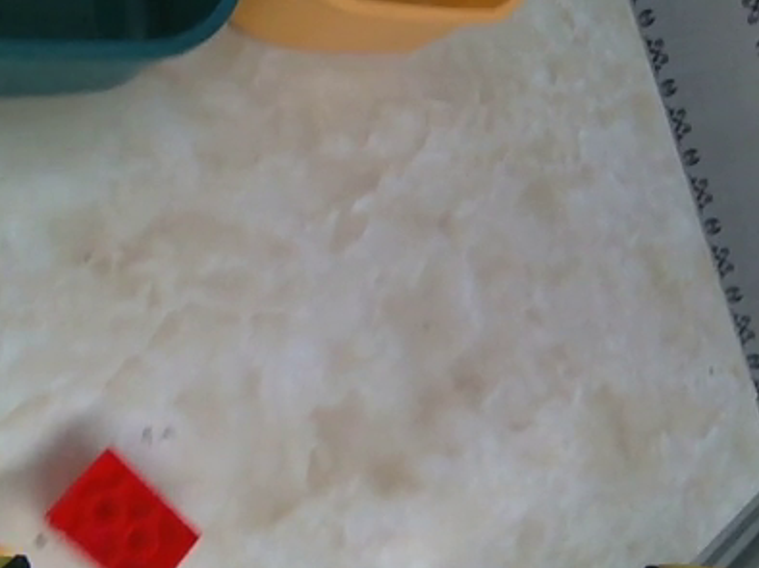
Prompt: If a printed copy of the photo were rotated by 180 degrees twice, where would the red lego near 108,513 be, left or right?
Response: left

Prompt: If a marble started at the red lego near 108,513 and rolled straight toward the right edge of the photo, would it cross the photo's centre line?
Response: yes

